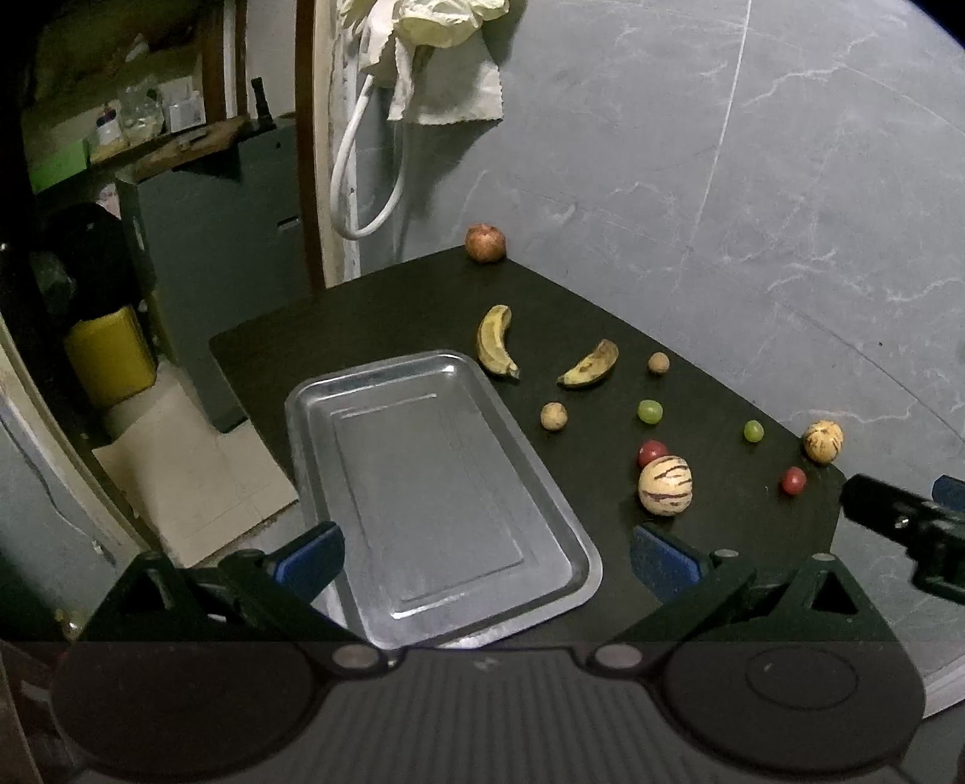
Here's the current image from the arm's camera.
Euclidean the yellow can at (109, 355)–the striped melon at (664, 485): 70 in
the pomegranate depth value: 26 in
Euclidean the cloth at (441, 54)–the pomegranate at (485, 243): 13 in
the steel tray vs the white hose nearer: the steel tray
